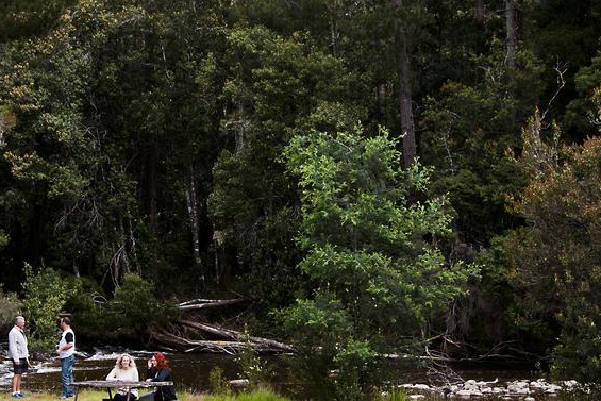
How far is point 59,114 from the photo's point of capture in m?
42.0

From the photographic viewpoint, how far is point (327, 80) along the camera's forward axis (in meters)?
37.9

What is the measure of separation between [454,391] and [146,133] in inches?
891

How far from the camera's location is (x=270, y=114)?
3834 centimetres

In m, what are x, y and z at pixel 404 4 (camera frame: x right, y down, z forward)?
(3.75, -7.10, 37.61)

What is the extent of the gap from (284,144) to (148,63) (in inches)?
386

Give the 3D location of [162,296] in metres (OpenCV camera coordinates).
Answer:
(-6.00, 4.16, 43.85)

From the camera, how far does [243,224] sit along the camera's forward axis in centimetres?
4060

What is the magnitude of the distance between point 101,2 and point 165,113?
18.8 feet

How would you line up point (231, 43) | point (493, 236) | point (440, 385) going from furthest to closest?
point (231, 43), point (493, 236), point (440, 385)

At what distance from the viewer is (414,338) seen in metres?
24.9

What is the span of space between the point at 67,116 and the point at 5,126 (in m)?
5.43

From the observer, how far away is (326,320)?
2292 centimetres

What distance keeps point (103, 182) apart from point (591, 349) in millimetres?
25940

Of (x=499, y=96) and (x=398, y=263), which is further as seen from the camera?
(x=499, y=96)

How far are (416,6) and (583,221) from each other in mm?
13944

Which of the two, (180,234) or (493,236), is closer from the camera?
(493,236)

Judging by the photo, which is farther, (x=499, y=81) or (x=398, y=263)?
(x=499, y=81)

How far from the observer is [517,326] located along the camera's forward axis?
1342 inches

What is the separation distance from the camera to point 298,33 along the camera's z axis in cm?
3891

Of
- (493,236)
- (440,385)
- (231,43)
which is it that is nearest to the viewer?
(440,385)

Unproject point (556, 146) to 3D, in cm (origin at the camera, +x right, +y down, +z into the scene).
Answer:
(715, -151, 2938)

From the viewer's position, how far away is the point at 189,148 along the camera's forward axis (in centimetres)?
4464
